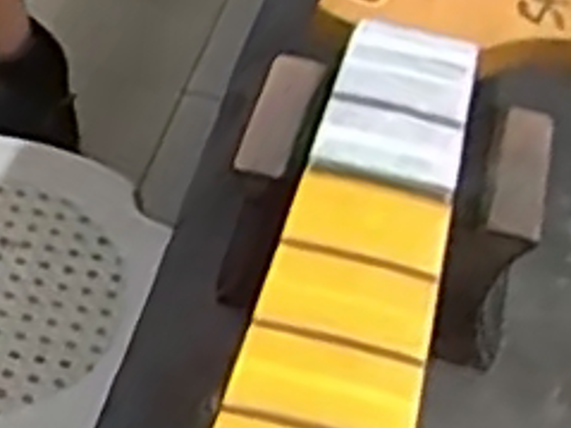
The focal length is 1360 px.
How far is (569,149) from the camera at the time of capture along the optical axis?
1.685 ft

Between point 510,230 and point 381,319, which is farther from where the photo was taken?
point 510,230

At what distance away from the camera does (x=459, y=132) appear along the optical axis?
407mm

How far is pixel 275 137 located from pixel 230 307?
64 millimetres

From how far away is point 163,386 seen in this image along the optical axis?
41.0 cm

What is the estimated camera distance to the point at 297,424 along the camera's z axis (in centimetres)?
32.0

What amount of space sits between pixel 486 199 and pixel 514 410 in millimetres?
70

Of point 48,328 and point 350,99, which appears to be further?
point 48,328

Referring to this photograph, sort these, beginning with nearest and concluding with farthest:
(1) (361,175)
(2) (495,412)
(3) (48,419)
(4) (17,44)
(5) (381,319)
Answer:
(5) (381,319) → (1) (361,175) → (2) (495,412) → (3) (48,419) → (4) (17,44)

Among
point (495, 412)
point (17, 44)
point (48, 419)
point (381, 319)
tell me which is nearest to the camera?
point (381, 319)

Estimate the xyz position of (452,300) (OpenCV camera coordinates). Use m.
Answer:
(0.050, 0.026, 0.409)

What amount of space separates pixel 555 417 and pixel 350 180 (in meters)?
0.11

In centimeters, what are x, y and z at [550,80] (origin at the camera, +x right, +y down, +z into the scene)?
(9.0, -4.6, 46.5)

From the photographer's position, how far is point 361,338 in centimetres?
34.3

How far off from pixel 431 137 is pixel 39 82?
1.17 metres

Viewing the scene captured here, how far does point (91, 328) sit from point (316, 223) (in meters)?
0.50

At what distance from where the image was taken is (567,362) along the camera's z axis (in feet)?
1.46

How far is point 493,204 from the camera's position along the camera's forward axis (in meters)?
0.40

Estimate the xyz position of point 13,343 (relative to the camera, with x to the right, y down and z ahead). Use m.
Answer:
(-0.171, 0.081, 0.847)

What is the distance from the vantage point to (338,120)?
405 mm

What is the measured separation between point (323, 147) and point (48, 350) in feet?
1.59

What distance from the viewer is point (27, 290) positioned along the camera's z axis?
879 millimetres
